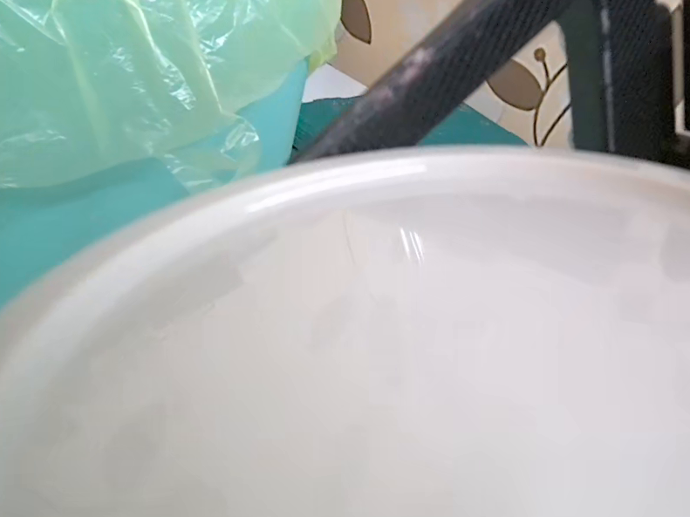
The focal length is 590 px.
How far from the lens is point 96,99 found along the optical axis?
0.22 m

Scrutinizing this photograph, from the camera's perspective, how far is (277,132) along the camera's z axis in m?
0.31

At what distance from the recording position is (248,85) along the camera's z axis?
254 mm

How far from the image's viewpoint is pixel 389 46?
88.5cm

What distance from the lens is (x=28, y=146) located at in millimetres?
221

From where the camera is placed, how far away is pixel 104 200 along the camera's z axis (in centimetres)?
26.7

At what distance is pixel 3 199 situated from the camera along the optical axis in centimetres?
24.5
